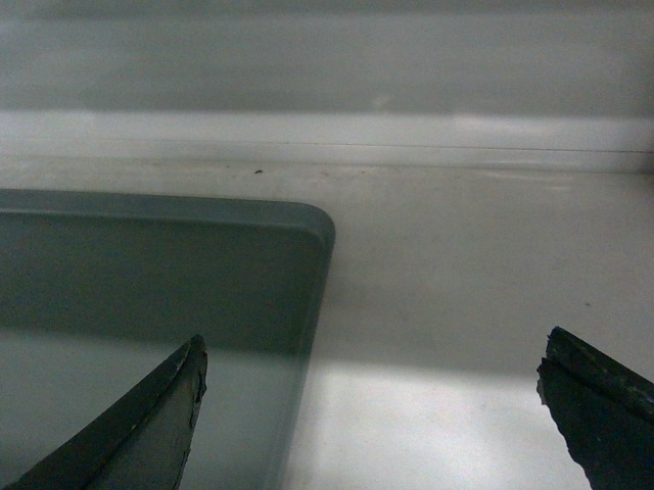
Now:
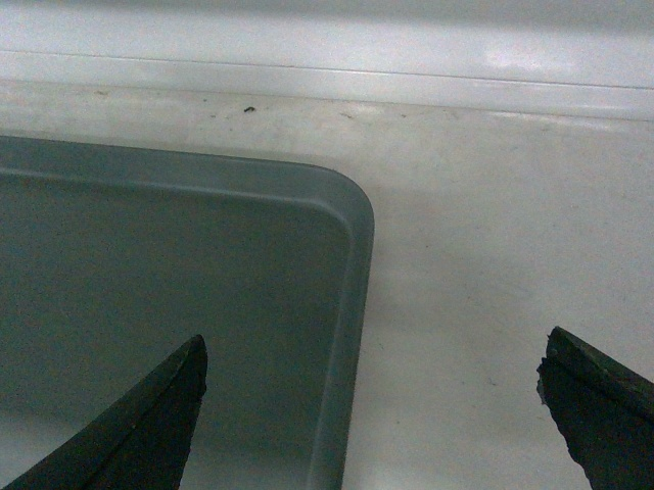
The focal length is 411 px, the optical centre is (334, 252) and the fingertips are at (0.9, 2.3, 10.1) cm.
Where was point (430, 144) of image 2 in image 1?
[380, 189]
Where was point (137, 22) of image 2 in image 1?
[182, 119]
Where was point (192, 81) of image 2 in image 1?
[220, 154]
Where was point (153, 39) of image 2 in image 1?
[193, 128]
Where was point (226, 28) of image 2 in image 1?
[246, 120]
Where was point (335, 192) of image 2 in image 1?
[313, 219]
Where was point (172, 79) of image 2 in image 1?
[206, 153]
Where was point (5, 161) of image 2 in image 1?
[95, 207]
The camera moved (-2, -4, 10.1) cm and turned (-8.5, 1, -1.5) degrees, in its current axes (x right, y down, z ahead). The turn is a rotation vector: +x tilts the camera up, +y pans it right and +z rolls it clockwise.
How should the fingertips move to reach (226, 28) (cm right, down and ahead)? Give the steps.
Same point in image 1: (246, 120)
Lens distortion: small, but the parallax is too slight for a reliable depth
Estimated depth ≈ 23.7 cm
Right of the camera ≈ -6.3 cm
Down from the camera ≈ -13.1 cm
Offset = (right, down, depth) - fingertips = (-6.3, -13.1, 23.7) - (0.9, 2.3, 10.1) = (-7.2, -15.4, 13.6) cm
Would the fingertips close on that exact spot? no
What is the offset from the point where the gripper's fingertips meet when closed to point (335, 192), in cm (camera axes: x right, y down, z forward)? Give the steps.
Same point in image 1: (313, 219)
Lens distortion: small
Corrected for the turn = (313, 219) rotated by (8.5, -1, 1.5) degrees = (307, 156)
Parallax in y = 156 - 192 = -36 px
Pixels from centre = 156 - 252 = -96 px
Depth = (focal length × move down - pixels from centre × move ahead) / parallax = (411 × (-4) - (-96) × 10.1) / (-36) = (-1644 - (-969.6)) / (-36) = -674.4 / (-36) = 18.7 cm
Right of the camera = (x - centre x) × depth / focal length = (335 - 334) × 18.7 / 411 = 0.0 cm
Down from the camera = (y - centre y) × depth / focal length = (192 - 252) × 18.7 / 411 = -2.7 cm
Offset = (right, down, depth) - fingertips = (0.0, -2.7, 18.7) - (0.9, 2.3, 10.1) = (-0.9, -5.0, 8.6) cm
Would the fingertips close on that exact spot? no
